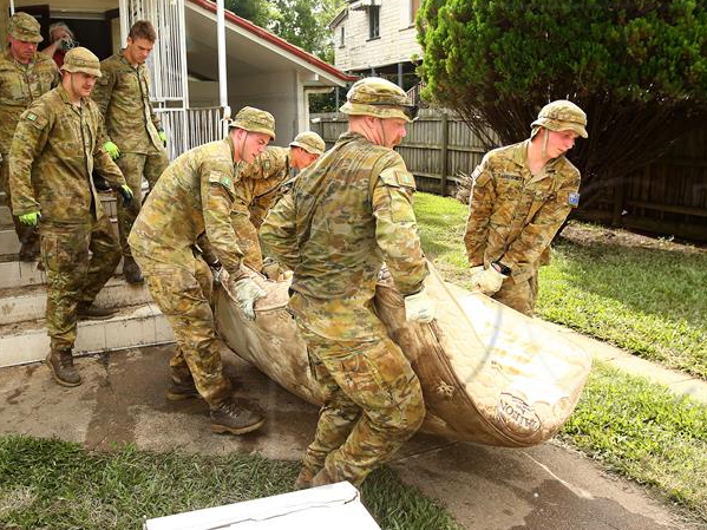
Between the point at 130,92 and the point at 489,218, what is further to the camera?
the point at 130,92

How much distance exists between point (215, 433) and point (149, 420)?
45 centimetres

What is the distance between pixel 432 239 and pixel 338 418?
22.3 feet

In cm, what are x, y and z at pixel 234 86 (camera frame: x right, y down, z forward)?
(-239, -359, 1330)

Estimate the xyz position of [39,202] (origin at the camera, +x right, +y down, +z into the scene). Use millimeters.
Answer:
(-2083, -418, 4473)

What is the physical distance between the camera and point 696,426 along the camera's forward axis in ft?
12.8

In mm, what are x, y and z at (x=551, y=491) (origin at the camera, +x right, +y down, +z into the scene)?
(1000, 1141, 3323)

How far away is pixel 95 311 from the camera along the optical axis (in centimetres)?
519

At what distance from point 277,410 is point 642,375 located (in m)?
2.64

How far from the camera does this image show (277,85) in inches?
444

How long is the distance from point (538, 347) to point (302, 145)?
219cm

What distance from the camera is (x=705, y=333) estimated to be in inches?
213

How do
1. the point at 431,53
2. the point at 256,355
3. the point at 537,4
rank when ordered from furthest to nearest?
1. the point at 431,53
2. the point at 537,4
3. the point at 256,355

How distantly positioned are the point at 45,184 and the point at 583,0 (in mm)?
6333

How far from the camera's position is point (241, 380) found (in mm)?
4616

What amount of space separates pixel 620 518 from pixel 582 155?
658cm

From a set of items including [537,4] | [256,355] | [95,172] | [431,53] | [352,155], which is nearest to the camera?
[352,155]

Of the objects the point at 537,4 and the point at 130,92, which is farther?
the point at 537,4

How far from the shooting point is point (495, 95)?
8.95m

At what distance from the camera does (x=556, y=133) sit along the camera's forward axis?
3973 mm

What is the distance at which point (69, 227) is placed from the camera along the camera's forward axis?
4.52m

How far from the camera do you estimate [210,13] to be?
9316mm

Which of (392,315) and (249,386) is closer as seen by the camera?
(392,315)
